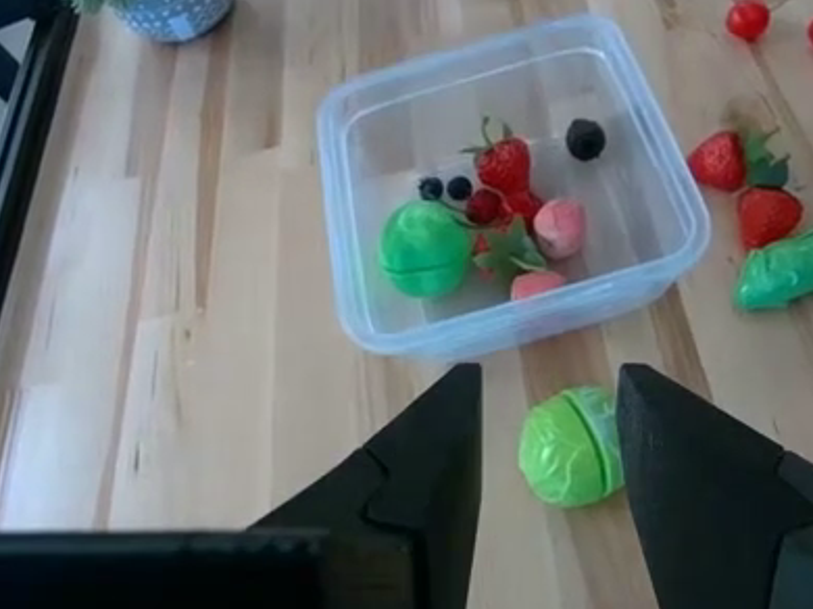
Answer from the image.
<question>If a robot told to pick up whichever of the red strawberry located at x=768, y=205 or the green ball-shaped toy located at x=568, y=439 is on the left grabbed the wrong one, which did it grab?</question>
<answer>the red strawberry</answer>
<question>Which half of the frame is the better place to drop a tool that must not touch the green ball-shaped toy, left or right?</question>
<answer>left</answer>
